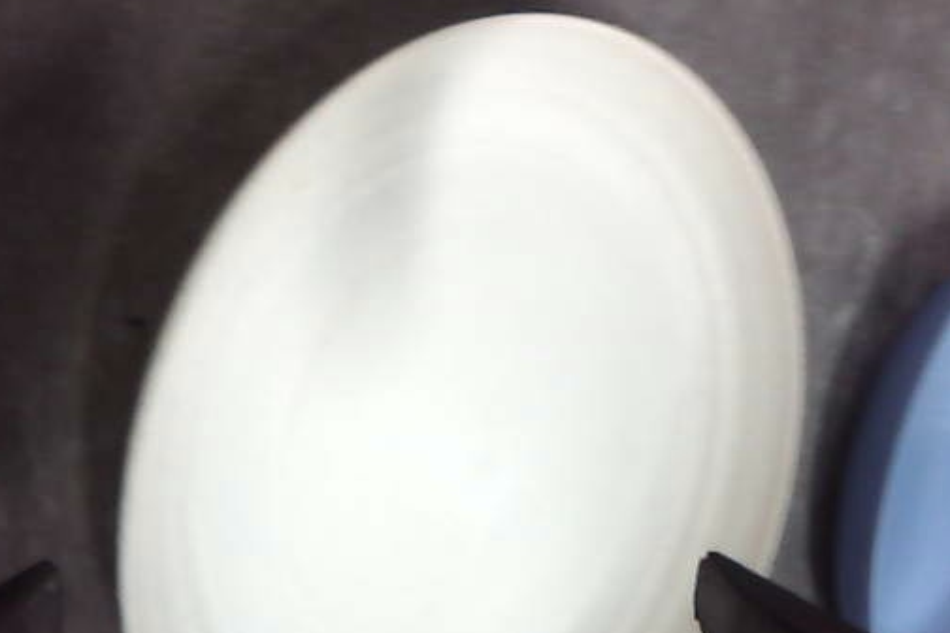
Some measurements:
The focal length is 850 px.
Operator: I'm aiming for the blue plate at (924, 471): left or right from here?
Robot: Right
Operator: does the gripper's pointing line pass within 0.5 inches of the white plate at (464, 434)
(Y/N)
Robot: N
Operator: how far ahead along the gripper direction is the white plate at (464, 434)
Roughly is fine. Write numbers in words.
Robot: Four inches
